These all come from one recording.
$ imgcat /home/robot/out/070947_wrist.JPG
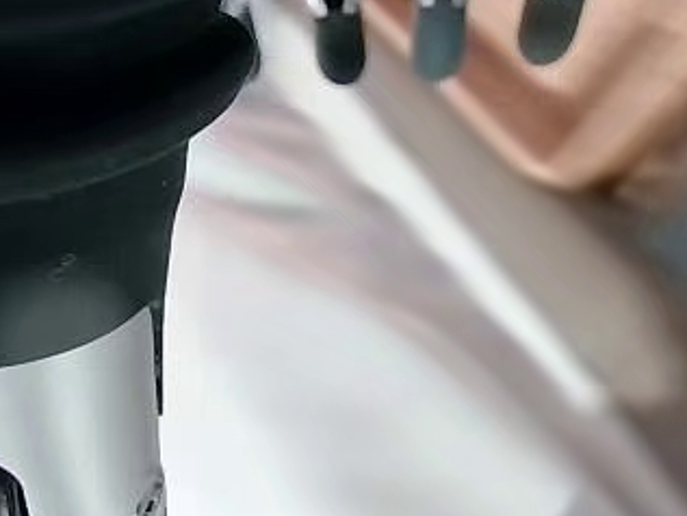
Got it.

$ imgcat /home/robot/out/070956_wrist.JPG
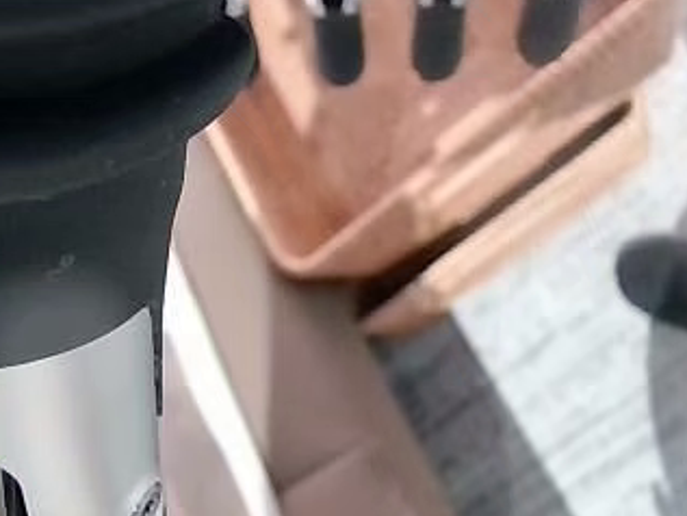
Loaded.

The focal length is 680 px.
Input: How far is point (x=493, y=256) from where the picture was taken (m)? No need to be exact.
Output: approximately 0.59 m
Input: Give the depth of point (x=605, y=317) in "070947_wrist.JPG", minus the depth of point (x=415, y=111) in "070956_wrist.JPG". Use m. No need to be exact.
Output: -0.10 m
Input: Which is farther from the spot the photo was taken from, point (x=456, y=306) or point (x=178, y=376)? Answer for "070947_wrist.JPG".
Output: point (x=456, y=306)
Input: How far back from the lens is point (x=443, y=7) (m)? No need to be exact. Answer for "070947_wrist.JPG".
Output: approximately 0.19 m
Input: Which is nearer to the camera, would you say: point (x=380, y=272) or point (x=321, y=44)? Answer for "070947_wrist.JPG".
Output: point (x=321, y=44)
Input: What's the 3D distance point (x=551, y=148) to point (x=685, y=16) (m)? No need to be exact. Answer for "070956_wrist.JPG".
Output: approximately 0.25 m
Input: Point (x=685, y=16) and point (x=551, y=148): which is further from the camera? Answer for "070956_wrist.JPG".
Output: point (x=685, y=16)
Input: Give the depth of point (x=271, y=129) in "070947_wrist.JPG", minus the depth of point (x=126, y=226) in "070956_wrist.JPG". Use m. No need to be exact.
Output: 0.51 m
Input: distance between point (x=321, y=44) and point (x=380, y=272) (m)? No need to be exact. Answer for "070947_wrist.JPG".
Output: approximately 0.32 m
